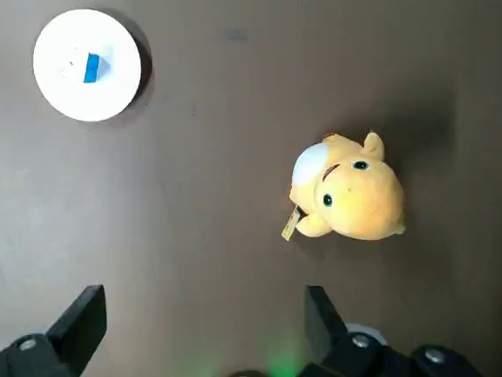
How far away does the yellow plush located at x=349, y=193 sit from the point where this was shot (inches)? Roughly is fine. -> It's roughly 16 inches from the lens.
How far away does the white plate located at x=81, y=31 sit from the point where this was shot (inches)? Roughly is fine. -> It's roughly 23 inches from the lens.
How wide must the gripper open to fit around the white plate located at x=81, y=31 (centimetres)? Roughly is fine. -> Something like 19 centimetres.
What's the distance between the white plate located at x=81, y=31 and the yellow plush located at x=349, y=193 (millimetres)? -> 503 millimetres
